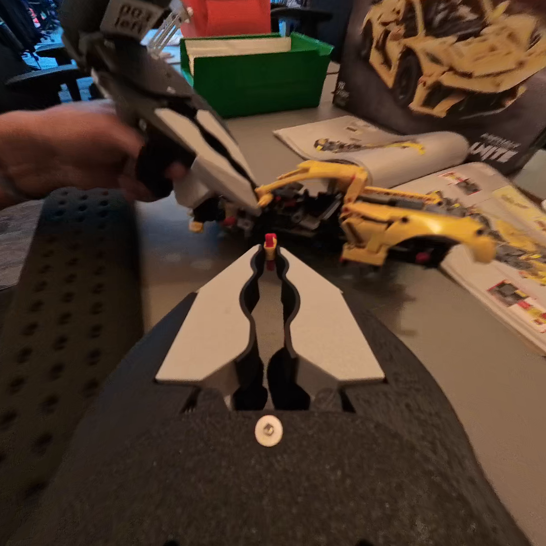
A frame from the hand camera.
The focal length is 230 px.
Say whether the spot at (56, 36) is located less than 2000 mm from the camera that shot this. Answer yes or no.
No.
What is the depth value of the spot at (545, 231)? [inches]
It's roughly 10.7 in from the lens.
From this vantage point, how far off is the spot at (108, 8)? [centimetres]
That's 14.8 cm.
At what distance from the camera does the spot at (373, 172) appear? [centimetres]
Estimated at 28.9 cm.
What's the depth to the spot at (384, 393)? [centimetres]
Depth: 6.0 cm.
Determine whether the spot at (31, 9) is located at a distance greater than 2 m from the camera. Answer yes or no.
Yes.
